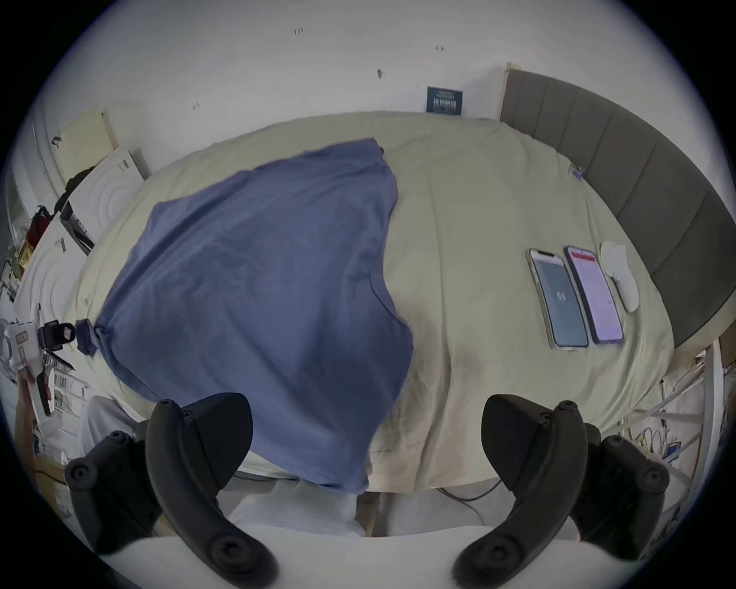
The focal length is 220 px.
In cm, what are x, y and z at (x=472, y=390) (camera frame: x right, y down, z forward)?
(9.5, 8.8, 17.1)

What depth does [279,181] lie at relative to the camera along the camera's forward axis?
35.6 centimetres

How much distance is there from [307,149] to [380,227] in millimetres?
371

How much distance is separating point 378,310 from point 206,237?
0.322m

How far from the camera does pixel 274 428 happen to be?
0.513 ft

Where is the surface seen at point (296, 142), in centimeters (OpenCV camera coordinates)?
(-20.6, -43.2, 50.1)

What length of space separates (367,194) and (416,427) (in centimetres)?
30.8

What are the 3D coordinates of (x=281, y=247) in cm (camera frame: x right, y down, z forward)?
(-11.3, -6.1, 26.6)

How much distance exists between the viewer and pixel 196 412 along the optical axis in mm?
59

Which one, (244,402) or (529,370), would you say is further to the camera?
(529,370)

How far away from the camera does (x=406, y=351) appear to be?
193mm

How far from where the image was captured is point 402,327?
20.4cm

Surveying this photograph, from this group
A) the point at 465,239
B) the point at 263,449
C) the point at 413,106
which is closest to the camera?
the point at 263,449

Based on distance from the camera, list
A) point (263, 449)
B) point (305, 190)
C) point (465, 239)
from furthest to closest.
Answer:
point (305, 190), point (465, 239), point (263, 449)

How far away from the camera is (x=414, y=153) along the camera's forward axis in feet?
1.308

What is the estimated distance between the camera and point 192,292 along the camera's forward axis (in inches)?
9.38

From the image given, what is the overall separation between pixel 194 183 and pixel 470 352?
0.763 metres

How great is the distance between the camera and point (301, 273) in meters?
0.241

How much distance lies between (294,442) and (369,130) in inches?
27.92

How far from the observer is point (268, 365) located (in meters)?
0.186

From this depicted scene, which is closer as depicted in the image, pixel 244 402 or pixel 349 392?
pixel 244 402

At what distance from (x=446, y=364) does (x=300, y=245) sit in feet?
0.713

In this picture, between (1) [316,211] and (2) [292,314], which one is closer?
(2) [292,314]
